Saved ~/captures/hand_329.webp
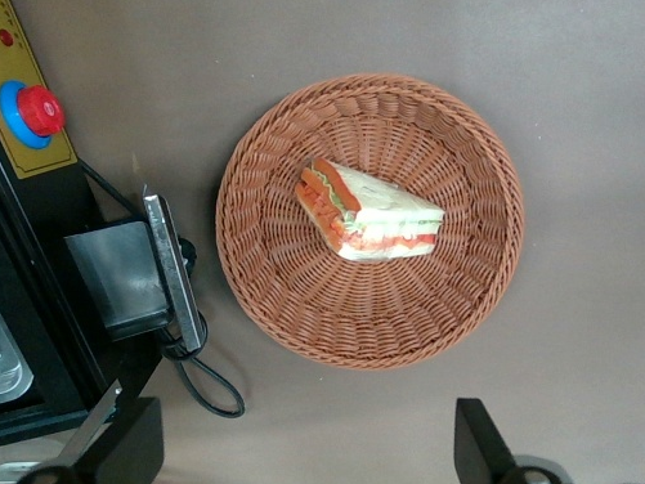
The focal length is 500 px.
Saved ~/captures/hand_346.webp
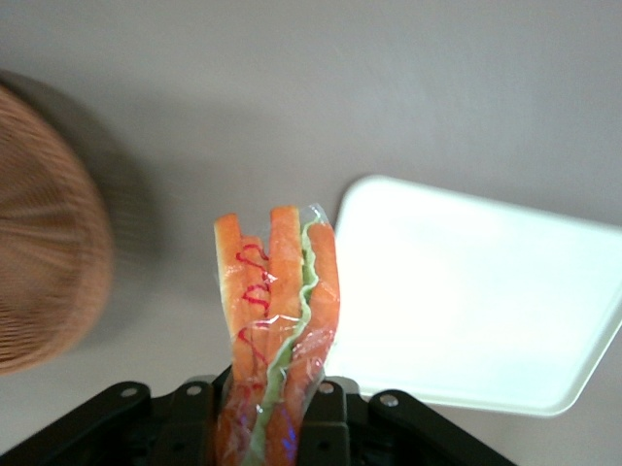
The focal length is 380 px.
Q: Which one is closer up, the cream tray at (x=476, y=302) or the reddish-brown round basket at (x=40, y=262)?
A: reddish-brown round basket
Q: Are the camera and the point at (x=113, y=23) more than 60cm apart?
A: no
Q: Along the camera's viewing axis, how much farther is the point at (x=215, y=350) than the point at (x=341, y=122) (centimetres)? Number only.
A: 8.1
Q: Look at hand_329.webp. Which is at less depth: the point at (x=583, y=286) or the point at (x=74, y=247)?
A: point at (x=74, y=247)
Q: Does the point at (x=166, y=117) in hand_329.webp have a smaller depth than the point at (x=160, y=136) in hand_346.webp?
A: no
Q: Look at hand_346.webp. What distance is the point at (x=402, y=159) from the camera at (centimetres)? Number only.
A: 37.3
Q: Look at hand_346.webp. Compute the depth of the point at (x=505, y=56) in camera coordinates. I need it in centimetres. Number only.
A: 34.6
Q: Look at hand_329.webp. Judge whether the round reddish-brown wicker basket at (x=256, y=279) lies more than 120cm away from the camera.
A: no
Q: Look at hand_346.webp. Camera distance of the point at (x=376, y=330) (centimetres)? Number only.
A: 44.3
